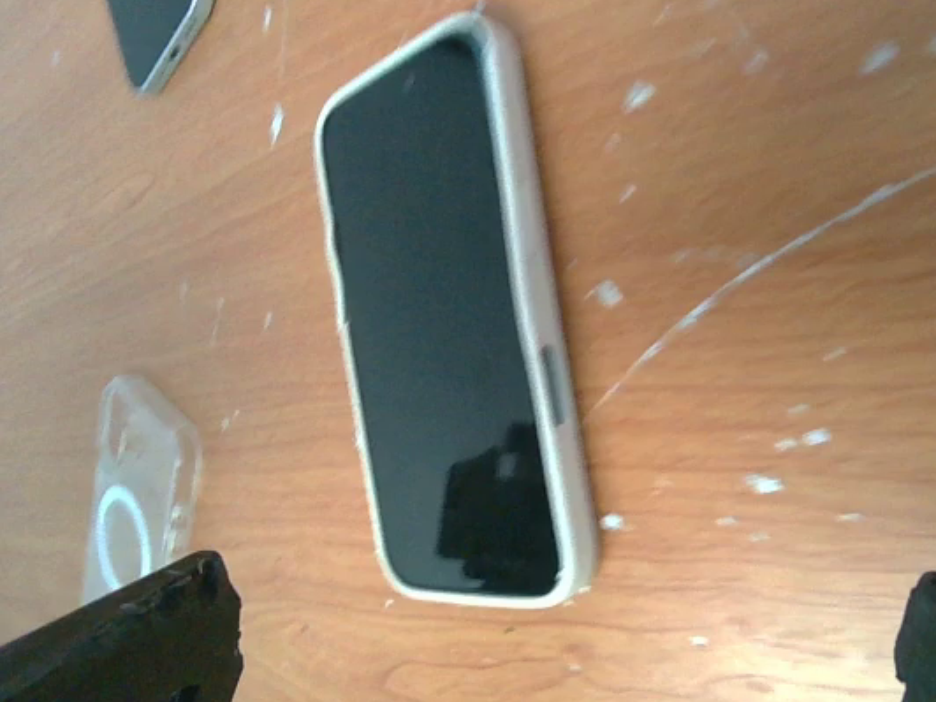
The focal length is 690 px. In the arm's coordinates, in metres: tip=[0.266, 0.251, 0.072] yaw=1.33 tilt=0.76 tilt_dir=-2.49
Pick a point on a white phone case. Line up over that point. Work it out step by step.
White phone case: pixel (505, 97)
Where the gripper would land: (757, 499)
Offset right in the picture ≈ -0.058 m
Offset up in the picture ≈ 0.094 m
Picture right, in the arm's axes = (cos(yaw), sin(yaw)) = (cos(1.33), sin(1.33)) = (0.238, 0.971)
Picture up, in the arm's axes = (-sin(yaw), cos(yaw)) = (-0.971, 0.238)
Move = offset right × picture right + offset up × picture up = -0.058 × (0.238, 0.971) + 0.094 × (-0.971, 0.238) = (-0.105, -0.034) m
Goal = tip + move = (0.266, 0.251) + (-0.105, -0.034) = (0.161, 0.217) m
Length of the move = √((-0.105)² + (-0.034)²) = 0.110 m
Lined up to begin with (within 0.02 m)? 0.110 ≥ 0.02, so no
